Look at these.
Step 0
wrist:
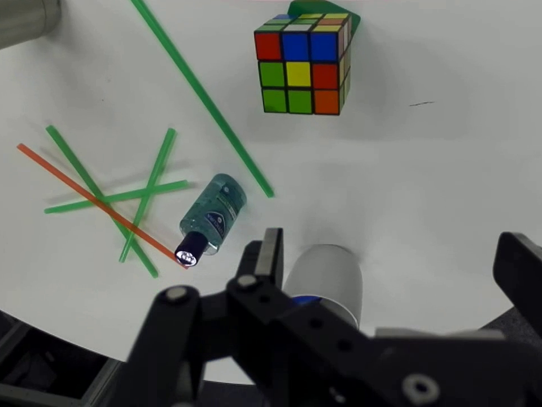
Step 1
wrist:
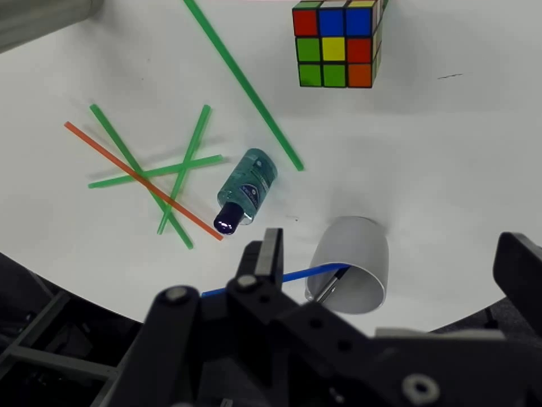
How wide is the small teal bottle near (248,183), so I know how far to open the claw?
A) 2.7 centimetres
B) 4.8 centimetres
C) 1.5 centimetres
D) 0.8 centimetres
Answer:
B
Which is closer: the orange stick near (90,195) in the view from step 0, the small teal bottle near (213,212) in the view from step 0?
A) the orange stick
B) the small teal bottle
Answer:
B
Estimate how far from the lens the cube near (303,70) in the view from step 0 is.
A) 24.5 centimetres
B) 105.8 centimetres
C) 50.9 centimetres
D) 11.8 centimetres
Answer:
A
